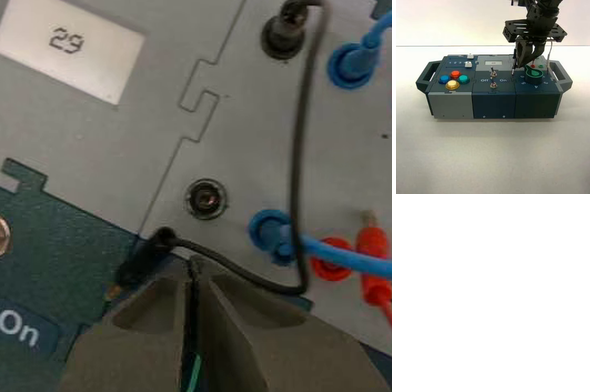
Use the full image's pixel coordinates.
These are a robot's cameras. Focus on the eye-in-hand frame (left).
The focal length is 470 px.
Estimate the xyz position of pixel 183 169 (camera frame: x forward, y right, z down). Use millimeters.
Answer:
(157, -4, -9)

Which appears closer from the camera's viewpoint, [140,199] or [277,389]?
[277,389]

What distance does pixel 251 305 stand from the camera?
102 mm

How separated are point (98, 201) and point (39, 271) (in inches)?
1.32

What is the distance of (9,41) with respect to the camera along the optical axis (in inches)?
6.16

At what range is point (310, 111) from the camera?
153 millimetres

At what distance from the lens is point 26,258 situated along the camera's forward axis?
0.164 meters

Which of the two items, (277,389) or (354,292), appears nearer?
(277,389)

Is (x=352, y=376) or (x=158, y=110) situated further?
(x=158, y=110)

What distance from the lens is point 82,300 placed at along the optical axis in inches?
6.48

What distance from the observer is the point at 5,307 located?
0.548 feet

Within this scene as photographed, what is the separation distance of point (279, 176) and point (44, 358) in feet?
0.346

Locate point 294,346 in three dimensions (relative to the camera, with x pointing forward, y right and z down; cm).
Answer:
(8.3, 1.7, 2.6)

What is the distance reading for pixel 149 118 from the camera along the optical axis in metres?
0.156

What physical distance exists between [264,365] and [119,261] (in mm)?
93

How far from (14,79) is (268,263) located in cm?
10.6

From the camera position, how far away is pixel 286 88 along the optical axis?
152mm

